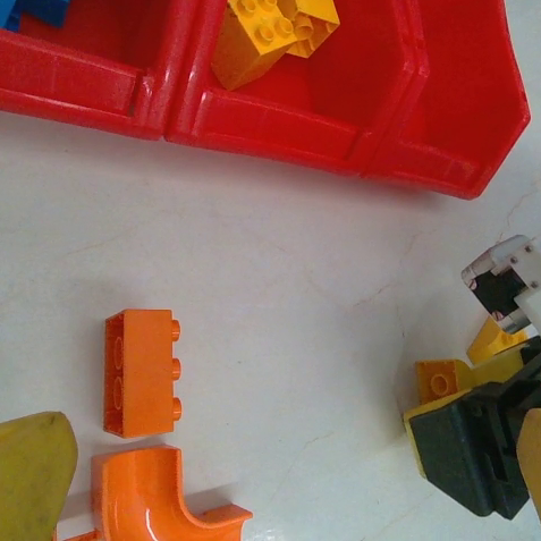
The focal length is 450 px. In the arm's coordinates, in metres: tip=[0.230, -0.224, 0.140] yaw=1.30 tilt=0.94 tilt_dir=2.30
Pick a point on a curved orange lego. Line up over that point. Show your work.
Curved orange lego: at (137, 504)
Where the gripper would land: (147, 421)
Offset right in the image ≈ 0.005 m, after correcting for the viewing angle (in raw pixels, the point is left of the landing spot)
Offset up in the image ≈ -0.032 m
Image right, in the arm's axes = (cos(yaw), sin(yaw)) = (cos(1.30), sin(1.30)) = (0.267, 0.964)
Image up, in the arm's axes = (-sin(yaw), cos(yaw)) = (-0.964, 0.267)
Move = offset right × image right + offset up × image up = 0.005 × (0.267, 0.964) + (-0.032) × (-0.964, 0.267) = (0.032, -0.004) m
New position = tip + move = (0.230, -0.224) + (0.032, -0.004) = (0.262, -0.228) m
Distance to move = √(0.032² + (-0.004)²) = 0.032 m
Already lined up (within 0.02 m)? 0.032 ≥ 0.02, so no
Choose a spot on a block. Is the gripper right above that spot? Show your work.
Block: at (312, 14)
Where the gripper would land: (147, 421)
Offset right in the image ≈ 0.065 m
Offset up in the image ≈ 0.211 m
Image right, in the arm's axes = (cos(yaw), sin(yaw)) = (cos(1.30), sin(1.30)) = (0.267, 0.964)
Image up, in the arm's axes = (-sin(yaw), cos(yaw)) = (-0.964, 0.267)
Move = offset right × image right + offset up × image up = 0.065 × (0.267, 0.964) + 0.211 × (-0.964, 0.267) = (-0.186, 0.119) m
New position = tip + move = (0.230, -0.224) + (-0.186, 0.119) = (0.044, -0.105) m
Distance to move = √((-0.186)² + 0.119²) = 0.221 m
Lined up (within 0.02 m)? 0.221 ≥ 0.02, so no
